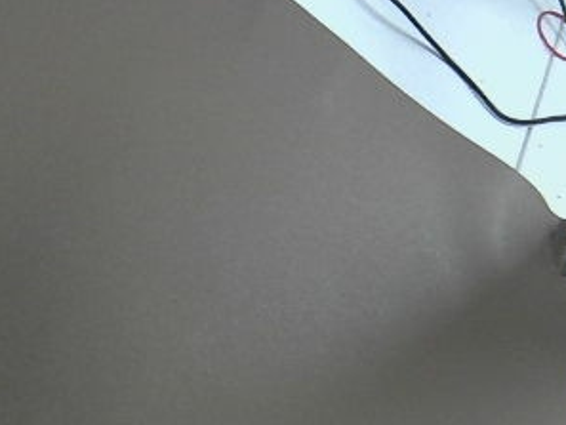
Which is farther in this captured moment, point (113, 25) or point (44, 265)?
point (113, 25)

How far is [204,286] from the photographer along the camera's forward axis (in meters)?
0.29

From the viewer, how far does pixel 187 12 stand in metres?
0.33

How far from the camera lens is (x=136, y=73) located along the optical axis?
12.16 inches

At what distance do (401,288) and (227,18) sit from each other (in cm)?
12.2

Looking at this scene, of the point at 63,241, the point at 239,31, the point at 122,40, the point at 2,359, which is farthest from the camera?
the point at 239,31

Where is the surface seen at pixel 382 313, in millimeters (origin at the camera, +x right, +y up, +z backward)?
(36, -37, -326)

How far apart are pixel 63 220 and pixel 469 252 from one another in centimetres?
17.1

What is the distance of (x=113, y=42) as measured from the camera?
309 millimetres

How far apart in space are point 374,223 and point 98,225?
0.11 metres

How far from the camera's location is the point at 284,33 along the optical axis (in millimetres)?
357

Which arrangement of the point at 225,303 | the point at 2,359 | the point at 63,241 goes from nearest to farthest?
the point at 2,359
the point at 63,241
the point at 225,303

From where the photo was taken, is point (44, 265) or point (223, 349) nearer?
point (44, 265)

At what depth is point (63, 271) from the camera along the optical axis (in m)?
0.26

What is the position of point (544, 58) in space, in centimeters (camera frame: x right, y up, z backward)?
(18.3, 10.8, -64.9)

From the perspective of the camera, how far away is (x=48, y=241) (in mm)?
265

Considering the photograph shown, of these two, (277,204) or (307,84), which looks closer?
(277,204)

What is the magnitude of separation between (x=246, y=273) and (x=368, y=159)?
82mm

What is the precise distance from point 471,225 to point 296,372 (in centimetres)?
11.6

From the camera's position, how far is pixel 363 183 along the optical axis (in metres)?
0.35

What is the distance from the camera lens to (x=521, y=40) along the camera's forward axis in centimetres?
64.2

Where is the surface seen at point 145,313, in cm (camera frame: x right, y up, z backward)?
(-4.3, -3.1, -27.3)

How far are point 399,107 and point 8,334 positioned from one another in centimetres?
19.8
